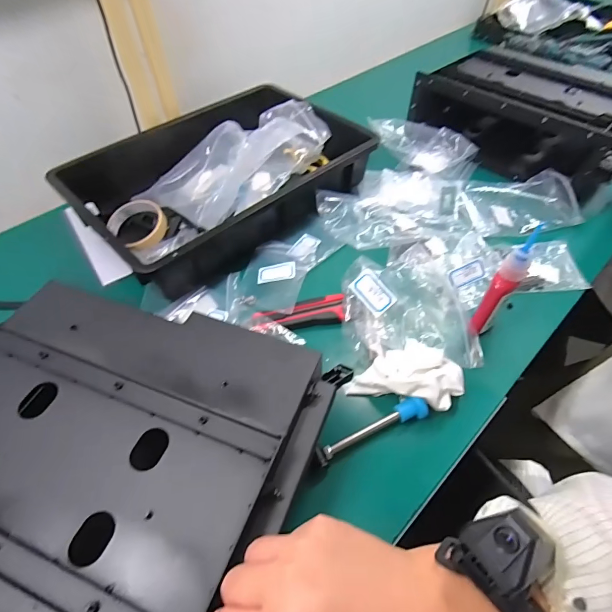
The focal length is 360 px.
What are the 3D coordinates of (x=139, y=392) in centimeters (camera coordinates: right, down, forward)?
(-14.4, 7.6, 31.2)

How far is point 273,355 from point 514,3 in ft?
4.237

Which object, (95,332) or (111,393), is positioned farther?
(95,332)

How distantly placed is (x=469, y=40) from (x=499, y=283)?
3.192 feet

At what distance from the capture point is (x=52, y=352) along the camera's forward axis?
13.48 inches

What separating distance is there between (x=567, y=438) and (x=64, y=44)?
102.2 centimetres

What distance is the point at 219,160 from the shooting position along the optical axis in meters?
0.564

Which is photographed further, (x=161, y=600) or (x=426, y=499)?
(x=426, y=499)

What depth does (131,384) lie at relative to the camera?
319 mm

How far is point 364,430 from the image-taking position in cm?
37.2

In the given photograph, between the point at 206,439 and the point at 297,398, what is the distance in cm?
8.1

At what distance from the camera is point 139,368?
32.9cm

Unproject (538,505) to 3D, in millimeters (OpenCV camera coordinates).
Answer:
(169, 146, 251)

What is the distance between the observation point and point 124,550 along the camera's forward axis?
9.57 inches

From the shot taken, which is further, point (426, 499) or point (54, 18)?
point (54, 18)

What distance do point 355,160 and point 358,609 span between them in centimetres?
56.8

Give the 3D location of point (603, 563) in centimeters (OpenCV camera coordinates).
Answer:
(17.7, 15.4, 20.3)

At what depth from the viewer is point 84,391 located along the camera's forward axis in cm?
31.4

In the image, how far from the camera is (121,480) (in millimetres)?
270

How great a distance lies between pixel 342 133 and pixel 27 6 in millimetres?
448

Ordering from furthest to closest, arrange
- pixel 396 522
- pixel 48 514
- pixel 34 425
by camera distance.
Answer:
pixel 396 522 → pixel 34 425 → pixel 48 514

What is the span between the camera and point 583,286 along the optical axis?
1.629 ft

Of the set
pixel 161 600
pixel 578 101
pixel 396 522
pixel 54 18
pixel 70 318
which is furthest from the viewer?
pixel 578 101
